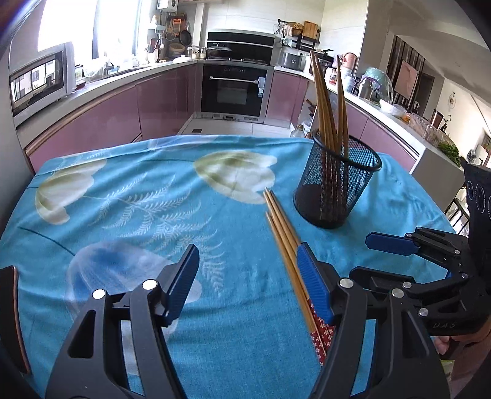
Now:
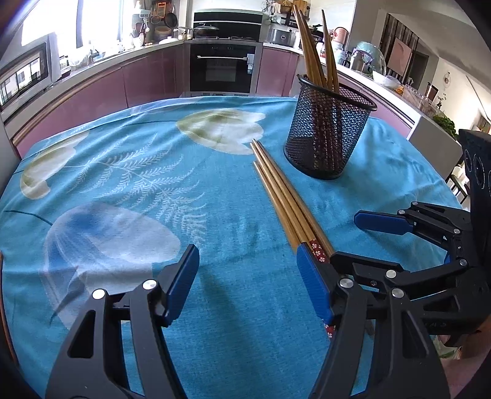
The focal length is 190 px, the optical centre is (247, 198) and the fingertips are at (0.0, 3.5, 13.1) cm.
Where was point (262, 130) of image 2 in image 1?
[274, 177]
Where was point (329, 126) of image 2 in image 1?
[336, 181]
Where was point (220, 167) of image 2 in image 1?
[235, 216]
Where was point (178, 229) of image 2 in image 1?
[199, 275]
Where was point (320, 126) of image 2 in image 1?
[328, 181]
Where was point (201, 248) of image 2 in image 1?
[219, 293]
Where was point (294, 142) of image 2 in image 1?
[303, 192]
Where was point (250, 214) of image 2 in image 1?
[261, 263]
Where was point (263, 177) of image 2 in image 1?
[273, 228]
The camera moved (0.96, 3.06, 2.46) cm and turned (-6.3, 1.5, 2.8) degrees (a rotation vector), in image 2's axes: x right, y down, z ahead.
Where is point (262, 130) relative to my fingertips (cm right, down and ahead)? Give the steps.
Same point in image 1: (274, 177)
Lens distortion: too large to triangulate
Estimated depth ~ 25.5 cm
Right of the camera ~ 2.1 cm
Down from the camera ~ -9.5 cm
Offset = (right, down, depth) - fingertips = (2.1, -9.5, 25.5) - (0.0, 3.5, 13.1) = (2.1, -13.0, 12.4) cm
Is that point where the fingertips would close? no
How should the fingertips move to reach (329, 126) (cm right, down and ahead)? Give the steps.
Same point in image 1: (336, 181)
Lens distortion: too large to triangulate
Estimated depth ~ 16.1 cm
Right of the camera ~ 7.9 cm
Down from the camera ~ -6.9 cm
Offset = (right, down, depth) - fingertips = (7.9, -6.9, 16.1) - (0.0, 3.5, 13.1) = (7.9, -10.4, 3.0) cm
Is that point where the fingertips would close? no
